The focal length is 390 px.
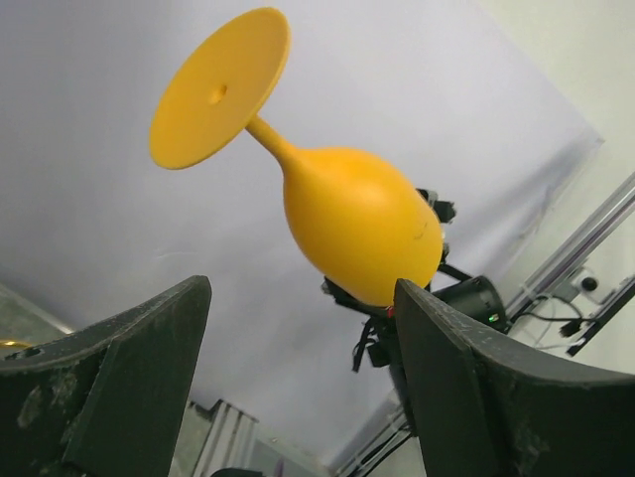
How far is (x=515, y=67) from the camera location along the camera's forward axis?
66.5 centimetres

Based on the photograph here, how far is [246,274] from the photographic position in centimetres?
71.1

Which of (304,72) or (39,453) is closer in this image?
(39,453)

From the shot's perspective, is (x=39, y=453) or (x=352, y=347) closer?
(x=39, y=453)

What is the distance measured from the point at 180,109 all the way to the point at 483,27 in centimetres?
66.4

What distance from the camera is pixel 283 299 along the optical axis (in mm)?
723

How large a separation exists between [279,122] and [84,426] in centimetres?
62.4

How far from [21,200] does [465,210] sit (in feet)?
2.626

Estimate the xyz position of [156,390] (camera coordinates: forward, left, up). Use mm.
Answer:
(107, 44, -41)

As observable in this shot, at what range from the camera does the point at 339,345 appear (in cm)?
74.8

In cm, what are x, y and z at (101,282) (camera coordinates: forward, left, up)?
(71.5, 39.8, -7.7)

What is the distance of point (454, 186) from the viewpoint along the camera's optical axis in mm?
707

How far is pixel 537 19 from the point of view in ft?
2.171

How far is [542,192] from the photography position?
73.3 centimetres

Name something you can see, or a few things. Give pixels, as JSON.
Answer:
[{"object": "glass", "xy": [363, 223]}]

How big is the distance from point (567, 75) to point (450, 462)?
0.808m

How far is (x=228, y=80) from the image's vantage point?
14.4 cm

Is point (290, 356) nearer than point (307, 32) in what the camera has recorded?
No
